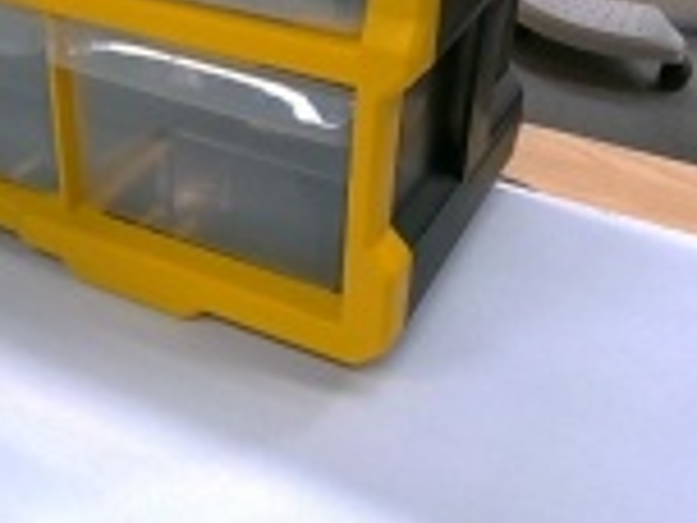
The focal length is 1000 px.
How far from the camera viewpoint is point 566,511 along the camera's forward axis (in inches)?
11.96

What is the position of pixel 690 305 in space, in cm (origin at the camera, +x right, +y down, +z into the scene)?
(12.4, 1.5, 38.7)

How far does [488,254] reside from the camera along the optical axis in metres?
0.409

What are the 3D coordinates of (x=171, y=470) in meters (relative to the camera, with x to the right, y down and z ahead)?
(-0.055, 0.063, 0.308)

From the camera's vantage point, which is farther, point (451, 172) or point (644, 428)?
point (451, 172)

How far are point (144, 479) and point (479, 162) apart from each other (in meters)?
0.171

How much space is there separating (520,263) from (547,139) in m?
0.144

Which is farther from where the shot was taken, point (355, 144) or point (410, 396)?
point (410, 396)

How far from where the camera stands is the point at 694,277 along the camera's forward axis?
0.401 meters

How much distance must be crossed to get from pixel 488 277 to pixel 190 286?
117 mm

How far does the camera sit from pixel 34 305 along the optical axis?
367 mm

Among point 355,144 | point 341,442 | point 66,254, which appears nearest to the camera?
point 355,144

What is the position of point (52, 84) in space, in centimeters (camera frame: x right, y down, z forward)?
(-10.5, -6.3, 34.1)

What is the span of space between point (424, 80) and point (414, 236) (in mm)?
52

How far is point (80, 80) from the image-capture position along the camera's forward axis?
1.122 ft

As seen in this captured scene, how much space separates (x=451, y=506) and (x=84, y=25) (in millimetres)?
190

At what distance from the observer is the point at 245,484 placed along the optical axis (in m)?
0.305

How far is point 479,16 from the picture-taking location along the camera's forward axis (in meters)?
0.340

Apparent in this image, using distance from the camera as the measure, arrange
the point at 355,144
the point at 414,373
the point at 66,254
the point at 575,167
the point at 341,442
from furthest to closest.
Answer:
the point at 575,167 > the point at 66,254 > the point at 414,373 > the point at 341,442 > the point at 355,144

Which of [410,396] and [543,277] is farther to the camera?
[543,277]

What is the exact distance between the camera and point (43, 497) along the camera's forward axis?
29.6cm

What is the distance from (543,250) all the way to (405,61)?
0.161 m

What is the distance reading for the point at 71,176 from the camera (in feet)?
1.203
